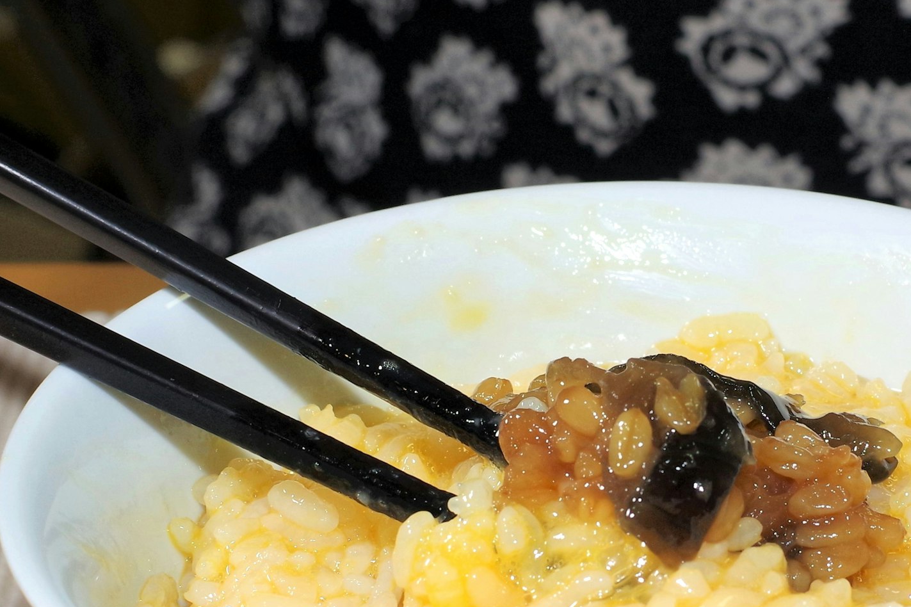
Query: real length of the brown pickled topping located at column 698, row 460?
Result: 4.6 cm
